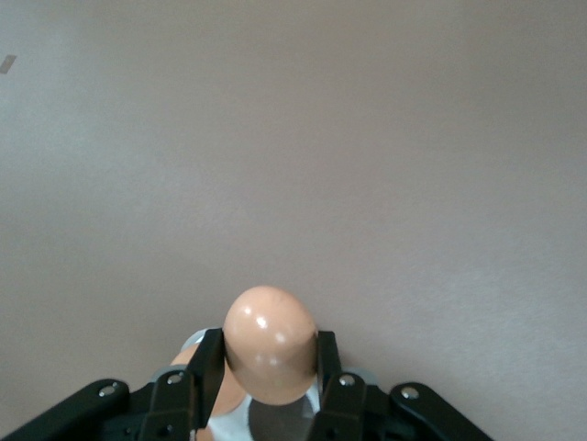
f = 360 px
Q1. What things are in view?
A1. A black gripper, a light brown egg, more tan rounded shapes and something whitish behind it, and a plain greyish surface with a small dark mark are in view.

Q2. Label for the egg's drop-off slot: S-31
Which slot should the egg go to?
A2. The egg should go to slot S-31.

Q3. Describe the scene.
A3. A black two-jaw gripper holds a smooth, light brown egg near the bottom of the view. Behind it, more tan rounded shapes and something whitish are partly hidden. The rest of the view is a plain greyish surface with a small dark mark at the upper left.

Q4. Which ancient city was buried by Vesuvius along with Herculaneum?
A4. Pompeii

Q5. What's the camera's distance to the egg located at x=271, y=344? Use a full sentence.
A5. The distance from the camera to the egg located at x=271, y=344 is 14.6 centimeters.

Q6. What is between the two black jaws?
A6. A light brown egg

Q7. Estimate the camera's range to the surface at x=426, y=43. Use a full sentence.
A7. The estimated depth of the surface at x=426, y=43 from the camera is 28.1 centimeters.

